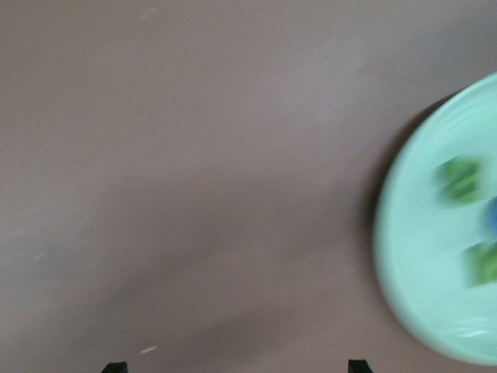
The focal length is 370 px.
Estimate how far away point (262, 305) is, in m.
0.275
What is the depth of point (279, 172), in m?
0.256
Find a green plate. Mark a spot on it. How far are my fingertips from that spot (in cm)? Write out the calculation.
Where the fingertips would meet: pixel (238, 367), depth: about 16.4 cm
Green plate: pixel (482, 295), depth: about 27.0 cm
Forward = object depth - fingertip depth = 27.0 - 16.4 = 10.6 cm
Right of the fingertips: about 17.1 cm
Down from the fingertips: about -1.3 cm
Straight-line distance = sqrt(forward^2 + right^2 + down^2) = sqrt(10.6^2 + 17.1^2 + (-1.3)^2) = 20.2 cm
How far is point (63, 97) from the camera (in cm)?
24.3
